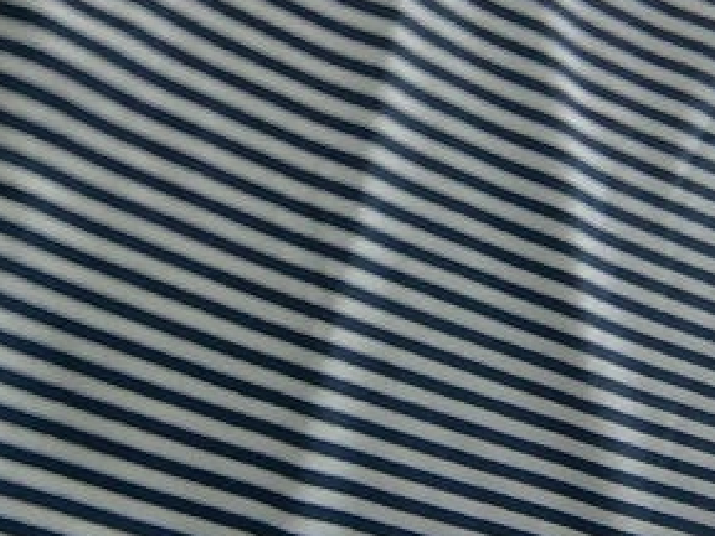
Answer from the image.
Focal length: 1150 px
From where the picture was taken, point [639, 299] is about 326 mm away.
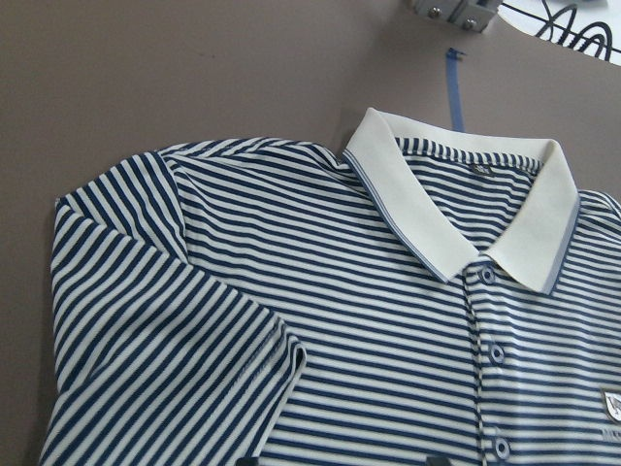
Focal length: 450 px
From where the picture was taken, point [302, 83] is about 302 mm away.
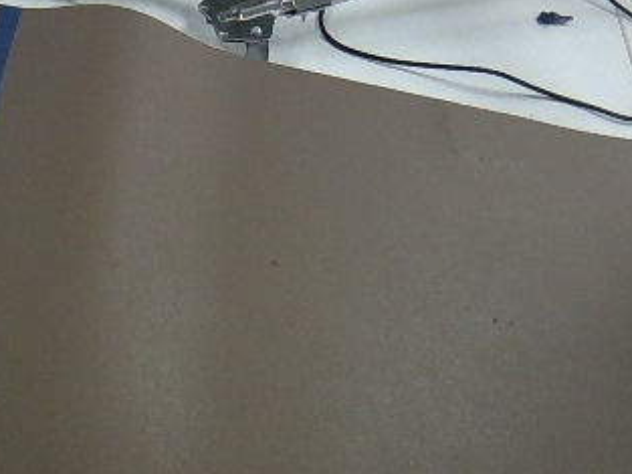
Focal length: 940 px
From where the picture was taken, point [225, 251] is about 358 mm away.
